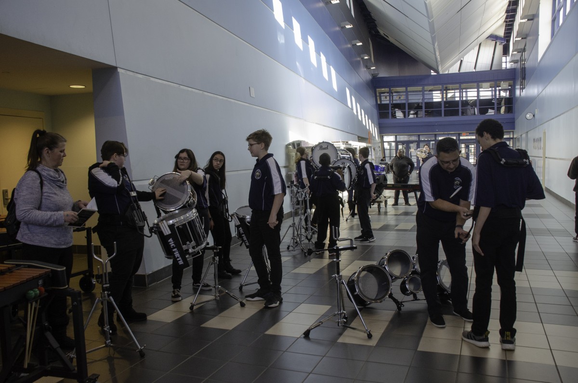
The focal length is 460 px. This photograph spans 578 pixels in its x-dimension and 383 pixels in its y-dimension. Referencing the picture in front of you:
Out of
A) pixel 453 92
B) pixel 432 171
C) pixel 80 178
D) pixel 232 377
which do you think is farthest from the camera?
pixel 453 92

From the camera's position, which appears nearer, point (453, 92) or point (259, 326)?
point (259, 326)

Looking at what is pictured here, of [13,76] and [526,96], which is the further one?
[526,96]

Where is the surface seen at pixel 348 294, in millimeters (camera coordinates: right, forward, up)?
(541, 4188, -930)

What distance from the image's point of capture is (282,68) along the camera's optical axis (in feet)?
39.7

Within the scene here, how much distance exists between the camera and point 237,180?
9109mm

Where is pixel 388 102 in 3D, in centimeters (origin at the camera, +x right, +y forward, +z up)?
(760, 3522, 683)

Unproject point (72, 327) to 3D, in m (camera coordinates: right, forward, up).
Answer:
(-2.22, 4.72, -1.39)

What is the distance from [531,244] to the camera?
7.72 metres

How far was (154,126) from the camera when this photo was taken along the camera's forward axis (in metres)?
6.39

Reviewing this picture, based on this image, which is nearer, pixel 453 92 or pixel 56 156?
pixel 56 156

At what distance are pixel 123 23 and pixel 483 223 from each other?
491cm

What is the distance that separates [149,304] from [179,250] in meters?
1.28

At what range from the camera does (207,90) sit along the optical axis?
314 inches

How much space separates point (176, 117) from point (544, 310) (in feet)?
17.6

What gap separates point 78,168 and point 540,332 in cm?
643

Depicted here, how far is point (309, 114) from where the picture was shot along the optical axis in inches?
581

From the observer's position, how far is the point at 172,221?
13.9 feet

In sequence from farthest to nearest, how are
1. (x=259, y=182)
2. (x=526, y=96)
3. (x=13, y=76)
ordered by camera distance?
(x=526, y=96)
(x=13, y=76)
(x=259, y=182)

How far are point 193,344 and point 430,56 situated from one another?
2867cm

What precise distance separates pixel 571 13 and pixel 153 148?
37.6ft

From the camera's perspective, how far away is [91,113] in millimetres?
7449

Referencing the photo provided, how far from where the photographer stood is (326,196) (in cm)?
741
